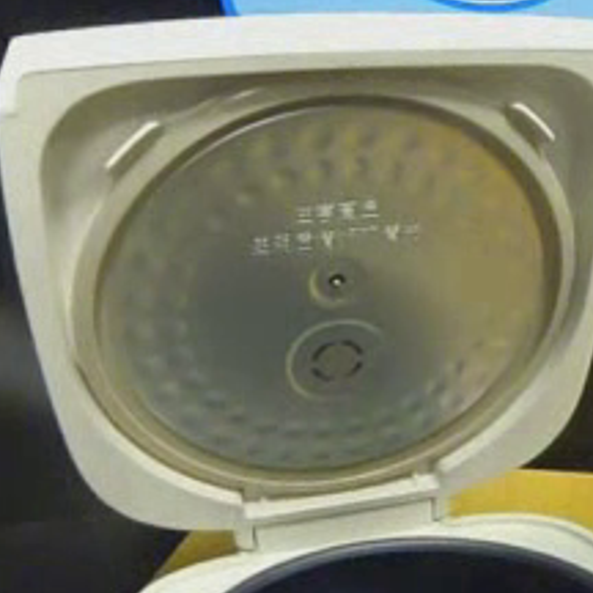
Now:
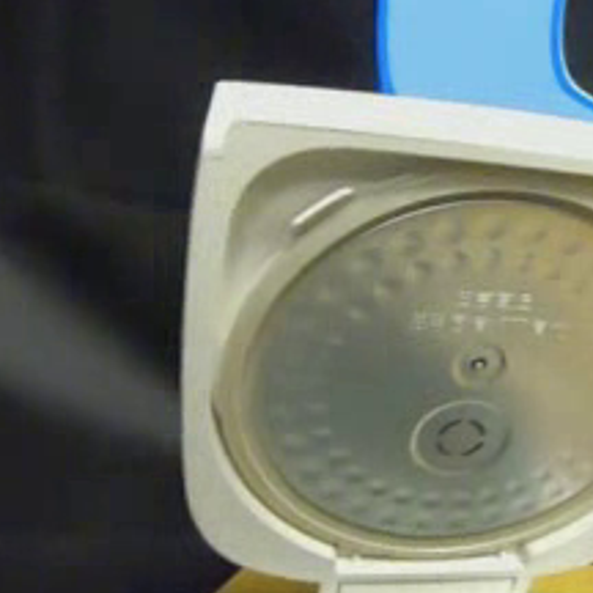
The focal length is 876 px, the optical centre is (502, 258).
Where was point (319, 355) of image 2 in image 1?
[171, 297]
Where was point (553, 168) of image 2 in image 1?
[371, 66]
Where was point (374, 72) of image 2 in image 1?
[215, 2]
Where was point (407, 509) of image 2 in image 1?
[302, 442]
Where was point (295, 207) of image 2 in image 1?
[106, 150]
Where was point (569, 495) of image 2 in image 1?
[470, 403]
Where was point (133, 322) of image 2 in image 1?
hidden
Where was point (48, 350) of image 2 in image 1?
out of view
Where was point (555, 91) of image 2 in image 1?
out of view
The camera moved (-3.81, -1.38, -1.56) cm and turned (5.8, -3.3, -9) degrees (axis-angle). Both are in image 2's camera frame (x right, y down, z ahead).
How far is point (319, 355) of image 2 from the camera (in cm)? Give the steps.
In image 1: (171, 297)
Lens distortion: too large to triangulate
Estimated depth ≈ 33.3 cm
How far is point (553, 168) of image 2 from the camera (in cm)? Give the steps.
In image 1: (371, 66)
Lens distortion: too large to triangulate
Estimated depth ≈ 31.6 cm
